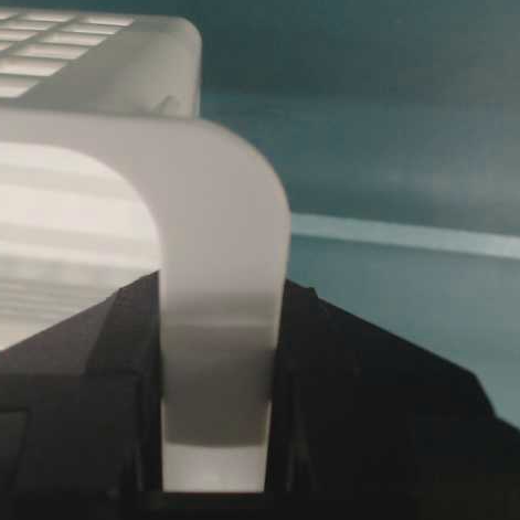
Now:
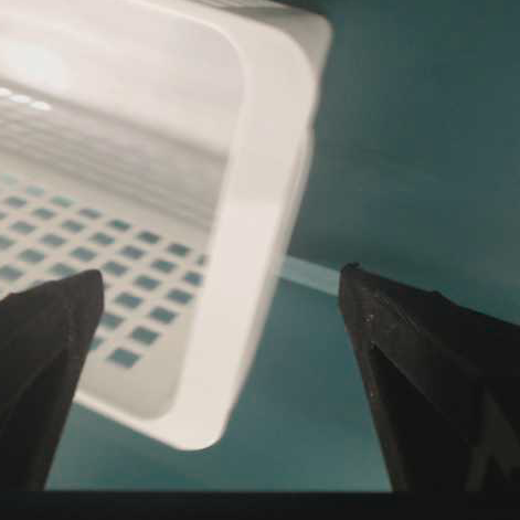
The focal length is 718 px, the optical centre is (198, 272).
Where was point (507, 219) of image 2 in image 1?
[364, 135]
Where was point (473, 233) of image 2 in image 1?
[340, 151]
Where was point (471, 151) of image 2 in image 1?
[331, 87]
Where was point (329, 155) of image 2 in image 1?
[220, 109]
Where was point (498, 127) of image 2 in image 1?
[347, 65]
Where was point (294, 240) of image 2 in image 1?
hidden
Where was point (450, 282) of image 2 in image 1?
[329, 193]
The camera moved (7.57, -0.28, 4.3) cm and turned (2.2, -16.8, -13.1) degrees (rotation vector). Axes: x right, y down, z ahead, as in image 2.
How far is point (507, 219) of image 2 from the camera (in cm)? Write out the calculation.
In image 1: (364, 135)
Lens distortion: small
With the camera's turn undone = (364, 135) rotated by (-2.2, 16.8, 13.1) degrees = (634, 220)
Disparity in x = 634 - 507 = 127 px
Pixels from centre = 634 - 198 = 436 px
Depth = (focal length * move right - pixels from centre * move ahead) / disparity = (718 * 7.57 - 436 * 4.3) / 127 = (5435.26 - 1874.8) / 127 = 3560.46 / 127 = 28.0 cm
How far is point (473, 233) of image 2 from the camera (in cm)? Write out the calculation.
In image 1: (340, 151)
Lens distortion: small
With the camera's turn undone = (340, 151) rotated by (-2.2, 16.8, 13.1) degrees = (601, 232)
Disparity in x = 601 - 473 = 128 px
Pixels from centre = 601 - 198 = 403 px
Depth = (focal length * move right - pixels from centre * move ahead) / disparity = (718 * 7.57 - 403 * 4.3) / 128 = (5435.26 - 1732.9) / 128 = 3702.36 / 128 = 28.9 cm
